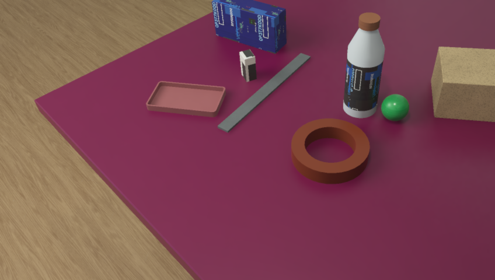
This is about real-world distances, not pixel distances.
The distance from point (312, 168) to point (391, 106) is 174 mm.
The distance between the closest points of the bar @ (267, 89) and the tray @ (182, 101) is 21 mm.
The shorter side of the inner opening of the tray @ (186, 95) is 64 mm.
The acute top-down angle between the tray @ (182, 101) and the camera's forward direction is 72°.
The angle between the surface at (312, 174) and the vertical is 0°.
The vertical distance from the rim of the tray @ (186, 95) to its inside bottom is 9 mm.
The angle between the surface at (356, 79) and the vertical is 0°.
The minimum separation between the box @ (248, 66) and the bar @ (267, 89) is 25 mm.
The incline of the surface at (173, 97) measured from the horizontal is 0°.
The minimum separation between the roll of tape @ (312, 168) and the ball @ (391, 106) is 58 mm.
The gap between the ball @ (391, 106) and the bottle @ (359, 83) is 9 mm.
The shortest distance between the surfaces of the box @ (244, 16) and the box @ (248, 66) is 70 mm.
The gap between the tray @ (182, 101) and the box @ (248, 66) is 46 mm.
